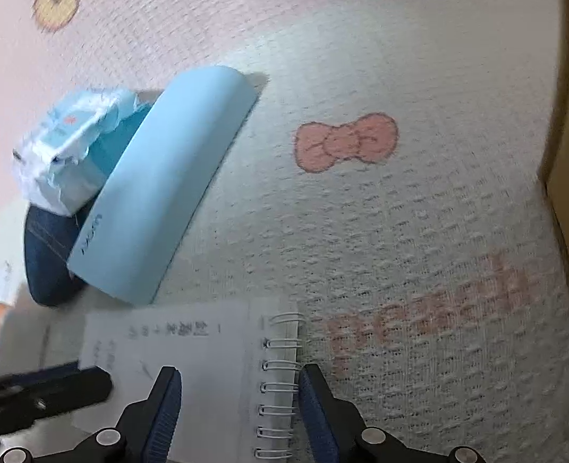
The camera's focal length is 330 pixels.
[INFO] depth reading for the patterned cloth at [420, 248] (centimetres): 12
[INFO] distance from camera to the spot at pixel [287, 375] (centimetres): 12
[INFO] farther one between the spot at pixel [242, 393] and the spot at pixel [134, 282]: spot at pixel [134, 282]
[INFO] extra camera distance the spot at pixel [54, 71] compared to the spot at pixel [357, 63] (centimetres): 10
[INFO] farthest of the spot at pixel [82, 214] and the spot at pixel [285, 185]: spot at pixel [82, 214]
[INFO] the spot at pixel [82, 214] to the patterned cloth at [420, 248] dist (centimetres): 22
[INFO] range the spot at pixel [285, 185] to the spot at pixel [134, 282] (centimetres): 9
